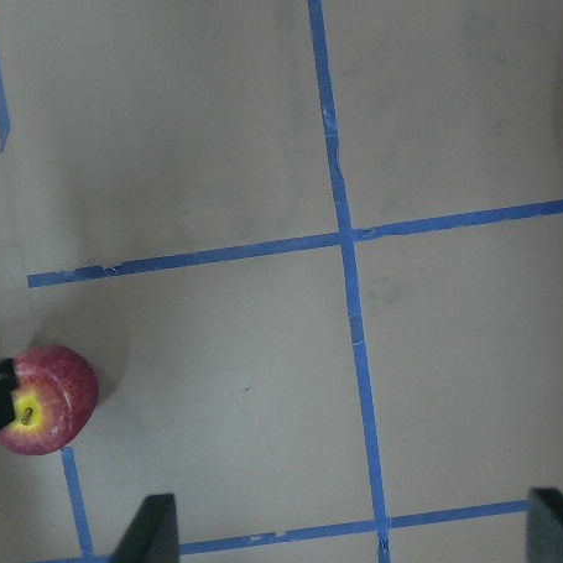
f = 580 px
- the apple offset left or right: Left: 18.3 centimetres
